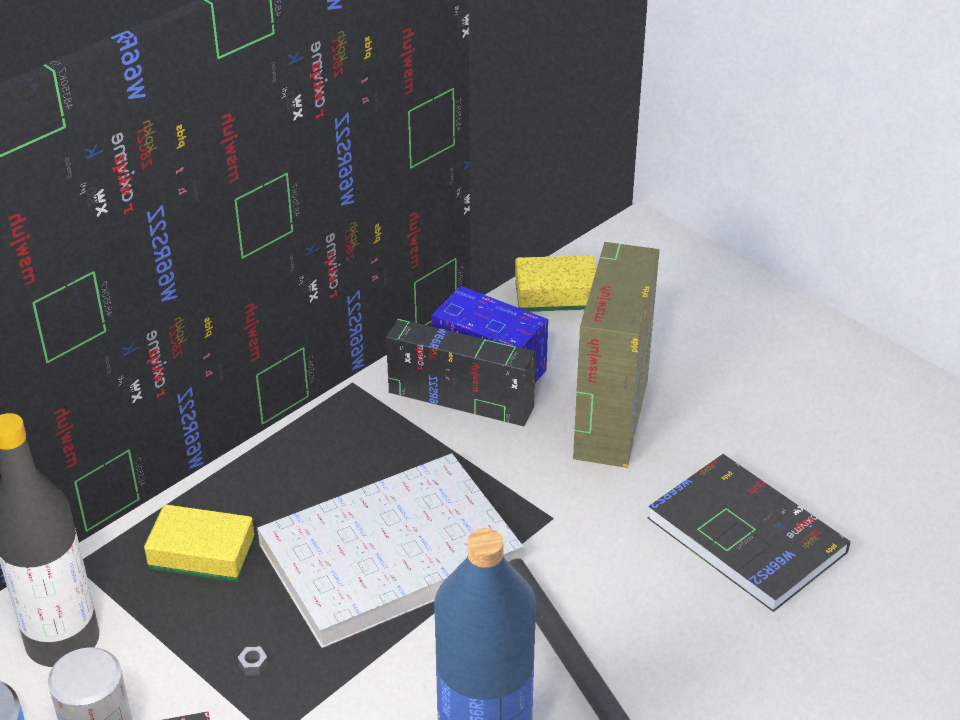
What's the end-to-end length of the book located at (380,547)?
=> around 0.24 m
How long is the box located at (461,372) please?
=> around 0.18 m
